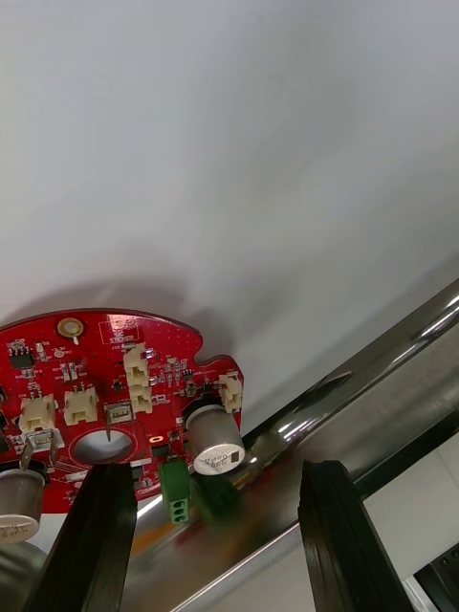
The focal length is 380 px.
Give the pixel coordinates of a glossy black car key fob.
not in frame
How far away does the round red circuit board at <106, 382> sit from the point where this was shot, in millimeters? Just the number.
104
Estimate the distance between the camera and the spot at pixel <94, 325>. [millimeters] Just the number.
93
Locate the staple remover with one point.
not in view
In this photo, does the spot at pixel <56, 28> lie less than 200 millimeters from the point the shot was taken from? Yes or no?
yes
